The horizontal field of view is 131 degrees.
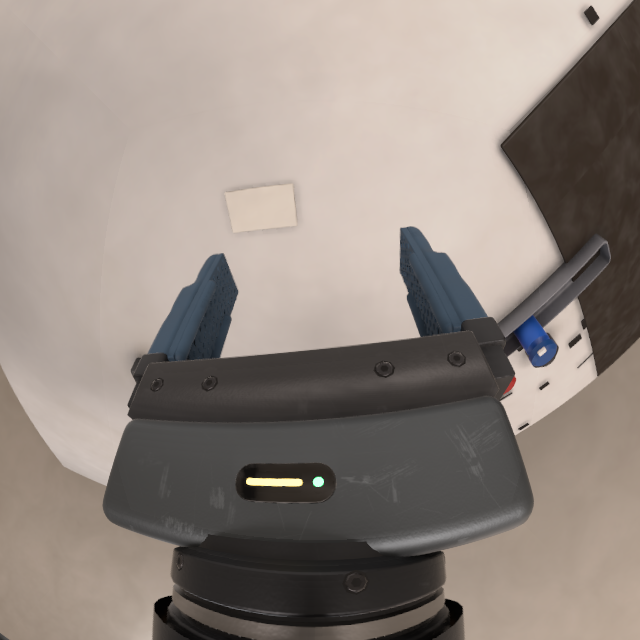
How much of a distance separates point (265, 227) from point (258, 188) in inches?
1.45

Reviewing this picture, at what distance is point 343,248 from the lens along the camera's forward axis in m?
0.257

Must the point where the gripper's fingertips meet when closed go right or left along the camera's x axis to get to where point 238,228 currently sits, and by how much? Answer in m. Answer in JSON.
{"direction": "left", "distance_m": 0.069}

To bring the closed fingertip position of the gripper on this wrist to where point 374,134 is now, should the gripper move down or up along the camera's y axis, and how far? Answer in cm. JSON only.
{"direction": "up", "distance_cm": 11.5}

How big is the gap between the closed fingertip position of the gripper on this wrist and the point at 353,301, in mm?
156

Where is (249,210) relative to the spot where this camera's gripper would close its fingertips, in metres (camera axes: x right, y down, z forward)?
(-0.057, -0.062, 0.075)

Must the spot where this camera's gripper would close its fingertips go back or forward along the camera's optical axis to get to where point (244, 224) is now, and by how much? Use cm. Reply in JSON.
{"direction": "forward", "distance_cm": 8.3}

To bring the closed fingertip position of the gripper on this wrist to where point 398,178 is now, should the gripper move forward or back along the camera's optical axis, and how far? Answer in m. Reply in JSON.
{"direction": "forward", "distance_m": 0.062}

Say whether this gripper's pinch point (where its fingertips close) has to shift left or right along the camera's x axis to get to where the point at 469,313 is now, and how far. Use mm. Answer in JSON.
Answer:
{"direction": "right", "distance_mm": 53}

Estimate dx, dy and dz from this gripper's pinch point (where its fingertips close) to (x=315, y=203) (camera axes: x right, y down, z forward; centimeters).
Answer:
(0.0, -6.7, 7.7)

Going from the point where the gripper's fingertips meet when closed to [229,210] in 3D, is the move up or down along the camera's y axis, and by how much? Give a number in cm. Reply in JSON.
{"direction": "up", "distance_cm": 6.3}

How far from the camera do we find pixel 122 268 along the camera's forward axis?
254 millimetres

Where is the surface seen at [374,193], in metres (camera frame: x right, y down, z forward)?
(0.047, -0.109, 0.222)

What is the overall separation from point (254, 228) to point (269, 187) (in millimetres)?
41

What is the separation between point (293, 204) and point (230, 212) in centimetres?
5.6

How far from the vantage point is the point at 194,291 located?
0.388 feet

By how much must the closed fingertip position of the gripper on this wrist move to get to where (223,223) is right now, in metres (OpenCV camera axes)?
(-0.084, -0.055, 0.084)

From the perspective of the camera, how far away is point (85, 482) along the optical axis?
1479mm

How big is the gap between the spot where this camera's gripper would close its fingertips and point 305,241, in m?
0.109

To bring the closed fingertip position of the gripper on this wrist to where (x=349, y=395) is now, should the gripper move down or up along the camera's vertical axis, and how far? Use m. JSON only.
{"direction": "down", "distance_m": 0.049}
